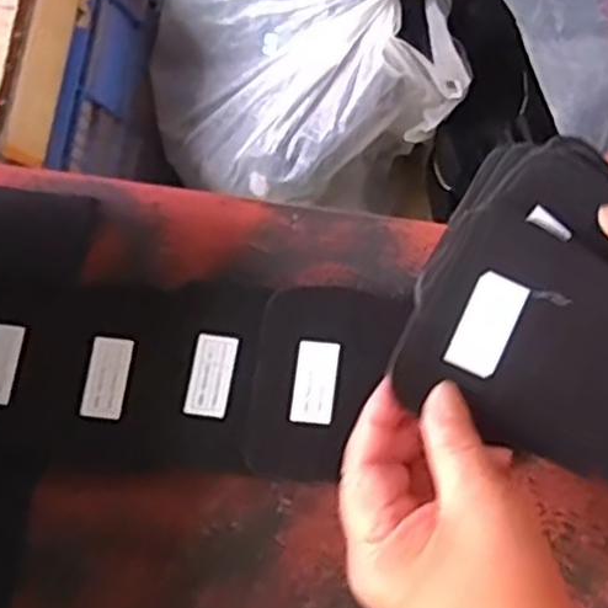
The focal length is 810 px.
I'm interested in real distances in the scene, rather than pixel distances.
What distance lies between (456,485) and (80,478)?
0.720ft

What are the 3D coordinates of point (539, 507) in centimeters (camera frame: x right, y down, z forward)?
(12.5, 10.6, 43.4)

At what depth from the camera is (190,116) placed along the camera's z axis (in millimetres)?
1046

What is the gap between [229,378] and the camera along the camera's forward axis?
1.489ft

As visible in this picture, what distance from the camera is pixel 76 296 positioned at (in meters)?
0.475

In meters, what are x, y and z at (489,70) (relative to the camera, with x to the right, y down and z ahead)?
(0.234, -0.297, 0.986)

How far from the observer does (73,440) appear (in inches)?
18.46

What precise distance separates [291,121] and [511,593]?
2.358 feet

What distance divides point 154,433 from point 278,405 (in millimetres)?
67

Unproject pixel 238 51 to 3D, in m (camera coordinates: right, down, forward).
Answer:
(-0.079, -0.311, 0.993)

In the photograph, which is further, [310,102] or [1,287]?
[310,102]

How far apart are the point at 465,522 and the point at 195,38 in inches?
32.48

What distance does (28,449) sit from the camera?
1.556 feet

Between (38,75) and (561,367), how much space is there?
784 millimetres

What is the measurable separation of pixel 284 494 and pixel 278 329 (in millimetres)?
86

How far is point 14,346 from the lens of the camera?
1.574 feet

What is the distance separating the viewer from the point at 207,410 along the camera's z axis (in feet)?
1.490

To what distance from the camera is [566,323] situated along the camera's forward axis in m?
0.351

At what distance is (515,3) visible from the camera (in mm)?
922
